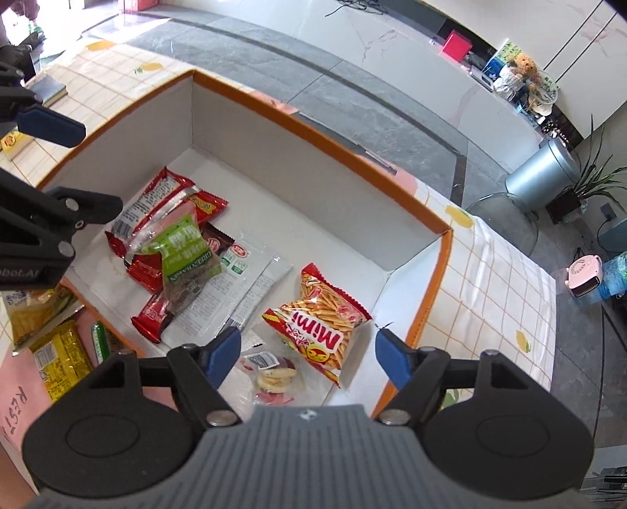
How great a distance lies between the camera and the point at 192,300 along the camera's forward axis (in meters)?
0.247

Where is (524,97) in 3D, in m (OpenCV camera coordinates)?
(1.134, -0.881, 1.051)

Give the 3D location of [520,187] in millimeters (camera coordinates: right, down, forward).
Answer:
(1054, -382, 1168)

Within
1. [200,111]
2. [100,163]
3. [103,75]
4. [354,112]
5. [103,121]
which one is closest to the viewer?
[100,163]

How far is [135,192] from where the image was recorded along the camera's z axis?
273 mm

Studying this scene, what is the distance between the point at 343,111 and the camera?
1055 mm

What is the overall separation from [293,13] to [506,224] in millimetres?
1393

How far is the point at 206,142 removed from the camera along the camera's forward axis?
11.96 inches

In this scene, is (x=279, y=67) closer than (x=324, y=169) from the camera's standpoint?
No

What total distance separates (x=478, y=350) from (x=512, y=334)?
0.302ft

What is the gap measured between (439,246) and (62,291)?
0.341m

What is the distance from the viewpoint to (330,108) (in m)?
1.044

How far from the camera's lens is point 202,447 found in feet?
0.144

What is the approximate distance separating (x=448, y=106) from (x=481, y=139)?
0.251 metres

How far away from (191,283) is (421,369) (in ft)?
0.676

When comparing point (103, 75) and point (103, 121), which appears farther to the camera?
point (103, 75)

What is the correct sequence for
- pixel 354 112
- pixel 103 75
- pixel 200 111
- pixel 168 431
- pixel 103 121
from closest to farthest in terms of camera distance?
pixel 168 431
pixel 200 111
pixel 103 121
pixel 103 75
pixel 354 112

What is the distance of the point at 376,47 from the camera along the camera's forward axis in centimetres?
112.1

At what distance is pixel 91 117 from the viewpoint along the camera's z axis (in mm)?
295

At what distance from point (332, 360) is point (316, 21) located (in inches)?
61.58

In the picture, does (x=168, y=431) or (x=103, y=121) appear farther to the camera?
(x=103, y=121)

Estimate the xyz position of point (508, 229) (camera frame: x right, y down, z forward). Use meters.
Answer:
(0.594, -0.103, 0.733)

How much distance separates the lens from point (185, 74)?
0.721ft
